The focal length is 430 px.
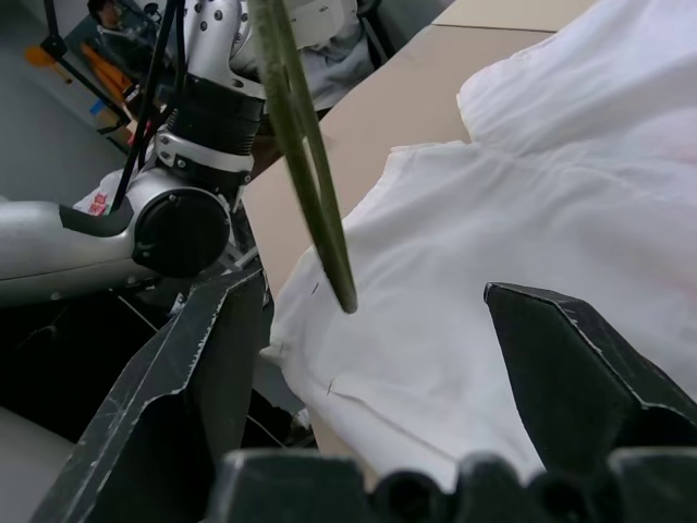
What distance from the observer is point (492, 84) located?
40.4cm

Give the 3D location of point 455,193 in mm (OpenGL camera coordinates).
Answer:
(87, 52, -336)

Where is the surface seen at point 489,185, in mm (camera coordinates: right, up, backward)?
(108, 55, -319)

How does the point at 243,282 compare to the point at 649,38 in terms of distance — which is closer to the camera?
the point at 243,282

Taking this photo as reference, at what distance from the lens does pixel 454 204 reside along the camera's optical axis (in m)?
0.33

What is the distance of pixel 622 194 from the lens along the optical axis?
0.817ft

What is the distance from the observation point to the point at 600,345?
66 millimetres

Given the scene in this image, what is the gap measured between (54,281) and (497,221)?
0.30m

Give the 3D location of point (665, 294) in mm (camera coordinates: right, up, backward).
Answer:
(155, -16, -206)

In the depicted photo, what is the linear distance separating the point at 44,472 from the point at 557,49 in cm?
46.9

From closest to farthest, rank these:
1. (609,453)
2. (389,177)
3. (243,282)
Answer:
(609,453) → (243,282) → (389,177)

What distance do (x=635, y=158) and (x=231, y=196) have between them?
0.856 feet

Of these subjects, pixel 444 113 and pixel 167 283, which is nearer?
pixel 167 283

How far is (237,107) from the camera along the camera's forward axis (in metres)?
0.27

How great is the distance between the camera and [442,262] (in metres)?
0.31

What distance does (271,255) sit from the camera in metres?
0.49

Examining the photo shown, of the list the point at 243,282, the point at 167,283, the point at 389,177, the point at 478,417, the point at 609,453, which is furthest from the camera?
the point at 389,177

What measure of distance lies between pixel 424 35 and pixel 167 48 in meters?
0.50

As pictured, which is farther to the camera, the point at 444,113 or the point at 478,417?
the point at 444,113

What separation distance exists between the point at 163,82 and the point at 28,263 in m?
0.14

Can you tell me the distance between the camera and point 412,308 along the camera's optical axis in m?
0.30

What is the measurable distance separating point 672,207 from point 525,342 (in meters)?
0.20

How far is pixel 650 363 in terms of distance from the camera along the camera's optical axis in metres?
0.06
